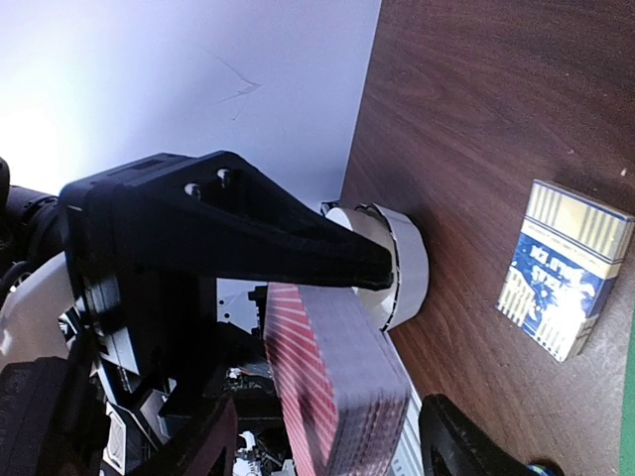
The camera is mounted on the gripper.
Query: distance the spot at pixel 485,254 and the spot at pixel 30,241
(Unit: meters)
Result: 0.285 m.
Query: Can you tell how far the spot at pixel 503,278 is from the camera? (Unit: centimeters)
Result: 22.4 cm.
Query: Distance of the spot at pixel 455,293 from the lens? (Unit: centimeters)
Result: 27.7 cm.
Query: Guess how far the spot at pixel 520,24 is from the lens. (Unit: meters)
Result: 0.180 m.
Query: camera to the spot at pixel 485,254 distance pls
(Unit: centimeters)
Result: 24.2 cm.
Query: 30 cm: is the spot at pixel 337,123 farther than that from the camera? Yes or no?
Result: Yes.
